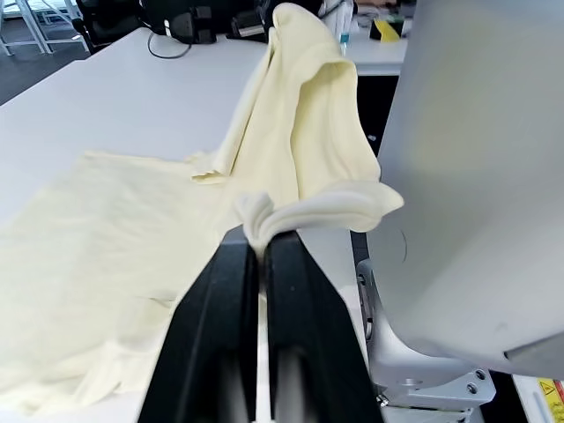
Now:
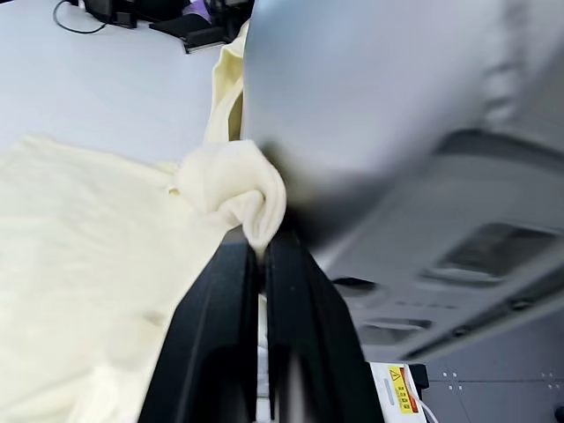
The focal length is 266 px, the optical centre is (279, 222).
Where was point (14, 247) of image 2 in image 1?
[165, 254]
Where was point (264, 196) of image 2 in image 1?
moved
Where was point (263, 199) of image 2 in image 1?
moved
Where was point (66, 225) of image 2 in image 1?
[201, 231]
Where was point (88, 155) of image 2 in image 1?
[204, 166]
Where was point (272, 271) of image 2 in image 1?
on the gripper
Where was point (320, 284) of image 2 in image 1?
on the gripper
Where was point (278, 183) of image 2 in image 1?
moved
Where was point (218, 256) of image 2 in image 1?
on the gripper
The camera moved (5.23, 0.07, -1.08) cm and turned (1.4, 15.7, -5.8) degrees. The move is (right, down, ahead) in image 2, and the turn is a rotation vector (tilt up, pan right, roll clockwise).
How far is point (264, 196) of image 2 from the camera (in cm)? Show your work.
Match in image 1: it moved, so can't triangulate
Depth by eye ≈ 8.1 cm
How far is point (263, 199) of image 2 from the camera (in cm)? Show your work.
Match in image 1: it moved, so can't triangulate
Depth by eye ≈ 8.2 cm
